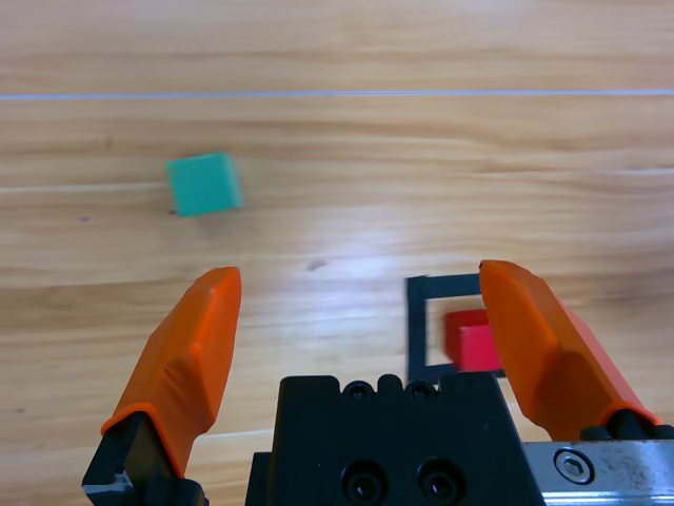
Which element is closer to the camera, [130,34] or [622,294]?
[130,34]

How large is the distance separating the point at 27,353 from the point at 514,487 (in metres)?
0.389

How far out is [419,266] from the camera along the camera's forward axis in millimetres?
361

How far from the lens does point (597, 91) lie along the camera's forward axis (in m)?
0.357

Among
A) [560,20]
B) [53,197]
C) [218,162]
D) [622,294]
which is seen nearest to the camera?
[218,162]

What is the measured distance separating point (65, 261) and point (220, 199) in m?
0.143

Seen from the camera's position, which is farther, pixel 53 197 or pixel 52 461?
pixel 52 461

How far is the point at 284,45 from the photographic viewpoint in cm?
32.1

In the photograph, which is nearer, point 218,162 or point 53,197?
point 218,162

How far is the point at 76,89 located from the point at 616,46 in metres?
0.442

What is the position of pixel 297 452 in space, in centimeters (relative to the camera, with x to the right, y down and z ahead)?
(-0.6, 3.2, 6.7)

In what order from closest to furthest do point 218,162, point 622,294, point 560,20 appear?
point 218,162, point 560,20, point 622,294

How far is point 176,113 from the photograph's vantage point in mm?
318

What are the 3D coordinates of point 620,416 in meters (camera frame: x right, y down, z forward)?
(0.056, 0.032, 0.081)

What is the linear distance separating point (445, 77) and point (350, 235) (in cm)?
15.2

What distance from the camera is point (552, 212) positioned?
1.209 ft

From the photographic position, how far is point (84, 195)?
31.9 centimetres

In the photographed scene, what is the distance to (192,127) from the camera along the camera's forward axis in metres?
0.321

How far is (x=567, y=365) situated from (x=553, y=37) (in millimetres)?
351

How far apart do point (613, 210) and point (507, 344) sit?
1.094 ft

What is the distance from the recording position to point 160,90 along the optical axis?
0.314 metres

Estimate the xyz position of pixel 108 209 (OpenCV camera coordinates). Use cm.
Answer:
(-17.8, -3.7, 32.3)

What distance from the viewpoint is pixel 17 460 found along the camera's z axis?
1.126 ft
